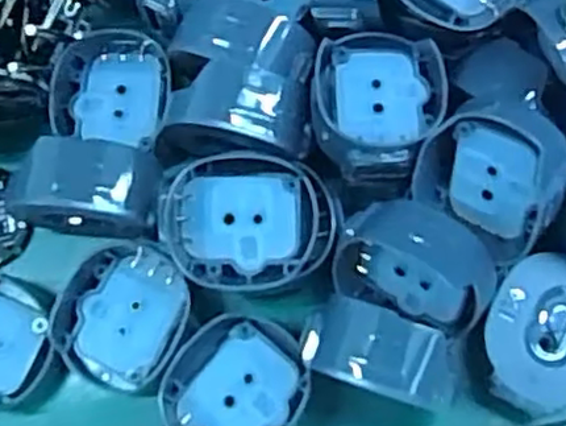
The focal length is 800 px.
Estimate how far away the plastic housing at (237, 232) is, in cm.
15.4
